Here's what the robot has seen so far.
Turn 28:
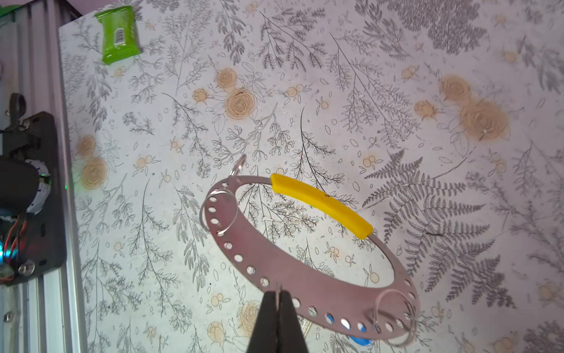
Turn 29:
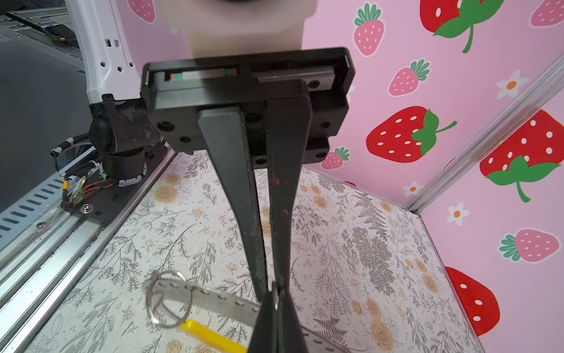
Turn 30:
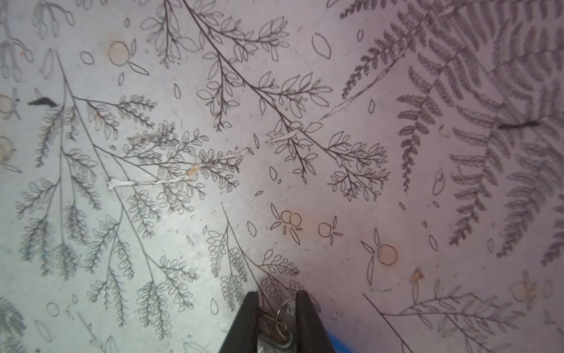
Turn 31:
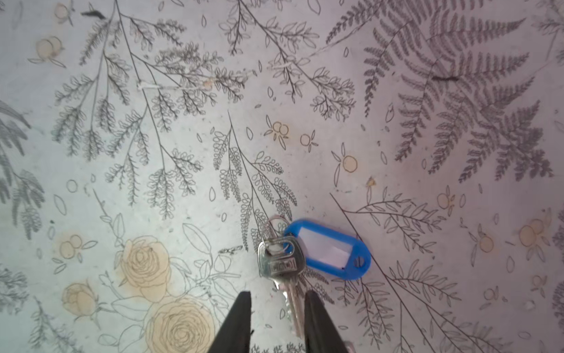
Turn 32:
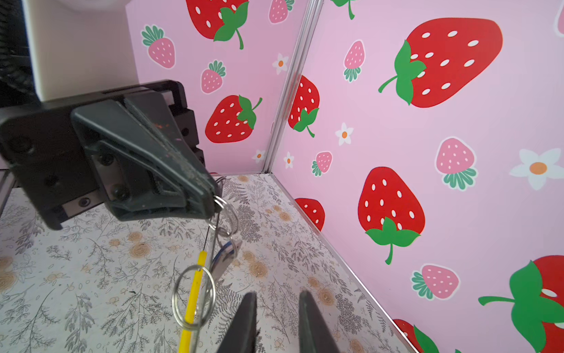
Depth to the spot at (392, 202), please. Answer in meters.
0.574 m

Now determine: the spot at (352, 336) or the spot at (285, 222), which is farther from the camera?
the spot at (285, 222)

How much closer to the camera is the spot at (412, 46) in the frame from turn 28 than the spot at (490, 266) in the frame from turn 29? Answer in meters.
0.269 m

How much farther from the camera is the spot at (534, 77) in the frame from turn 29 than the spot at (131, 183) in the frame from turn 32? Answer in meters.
0.419 m

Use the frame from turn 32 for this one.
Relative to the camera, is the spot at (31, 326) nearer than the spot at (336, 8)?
yes

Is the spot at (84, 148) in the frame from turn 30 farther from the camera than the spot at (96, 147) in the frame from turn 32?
no

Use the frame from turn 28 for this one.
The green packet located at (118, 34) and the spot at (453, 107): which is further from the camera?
the green packet located at (118, 34)

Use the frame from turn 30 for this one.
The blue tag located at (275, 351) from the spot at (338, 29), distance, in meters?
0.127 m

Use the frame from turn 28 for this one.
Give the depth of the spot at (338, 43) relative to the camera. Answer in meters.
0.284 m

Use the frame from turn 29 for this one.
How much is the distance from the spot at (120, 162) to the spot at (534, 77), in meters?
0.895 m

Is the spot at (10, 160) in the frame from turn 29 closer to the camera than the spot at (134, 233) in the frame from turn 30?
no

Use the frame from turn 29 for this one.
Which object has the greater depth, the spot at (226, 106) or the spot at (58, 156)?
the spot at (58, 156)

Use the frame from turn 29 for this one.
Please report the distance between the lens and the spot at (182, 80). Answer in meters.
0.106 m

